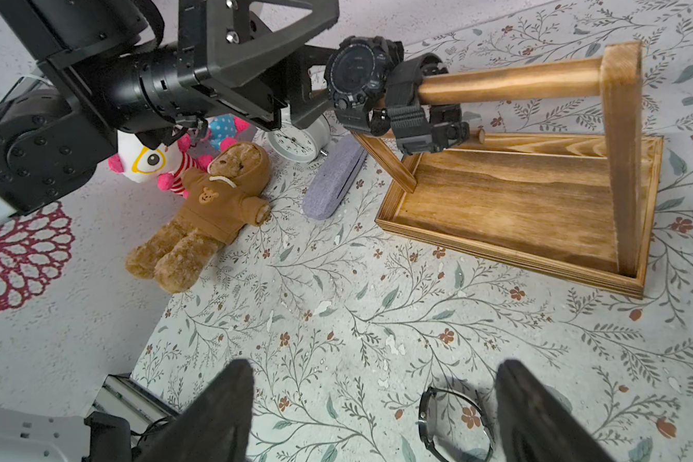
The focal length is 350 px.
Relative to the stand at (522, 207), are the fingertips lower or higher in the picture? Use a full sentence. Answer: The fingertips are lower in the picture.
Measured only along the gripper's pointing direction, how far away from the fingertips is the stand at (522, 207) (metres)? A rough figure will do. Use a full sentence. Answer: To be level with the stand at (522, 207), the gripper must still advance 0.30 m.
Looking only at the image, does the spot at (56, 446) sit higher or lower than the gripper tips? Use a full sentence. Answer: The spot at (56, 446) is lower in the image.
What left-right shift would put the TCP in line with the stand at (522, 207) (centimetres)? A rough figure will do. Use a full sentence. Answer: To line the gripper up with the stand at (522, 207), it needs to move 17 cm right.
